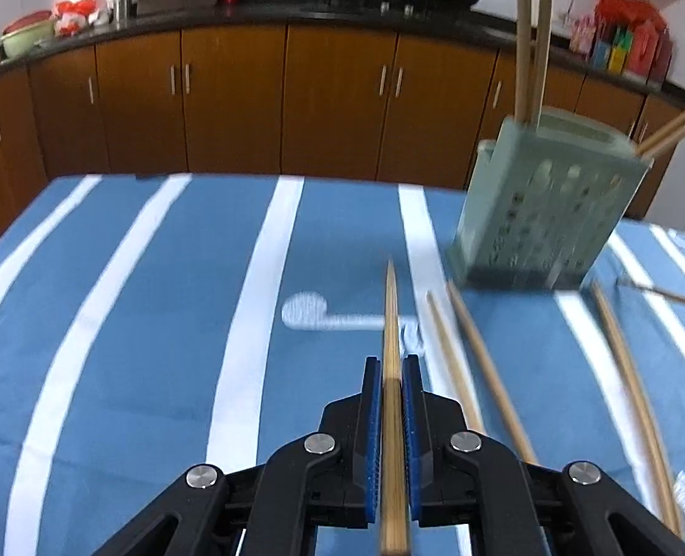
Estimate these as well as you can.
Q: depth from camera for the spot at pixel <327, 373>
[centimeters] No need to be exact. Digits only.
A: 23
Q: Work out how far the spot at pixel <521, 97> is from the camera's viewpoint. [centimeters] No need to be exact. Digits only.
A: 19
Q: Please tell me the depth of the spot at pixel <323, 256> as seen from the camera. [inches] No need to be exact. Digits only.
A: 12
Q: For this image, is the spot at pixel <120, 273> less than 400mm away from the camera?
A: yes
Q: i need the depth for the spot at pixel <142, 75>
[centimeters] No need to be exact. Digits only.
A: 111
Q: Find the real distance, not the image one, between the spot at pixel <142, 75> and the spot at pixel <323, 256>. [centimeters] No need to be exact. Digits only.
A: 129
